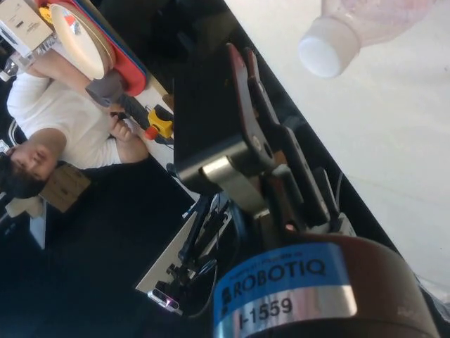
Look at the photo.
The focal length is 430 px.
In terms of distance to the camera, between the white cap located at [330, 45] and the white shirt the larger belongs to the white shirt.
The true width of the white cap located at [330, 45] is 3 centimetres.
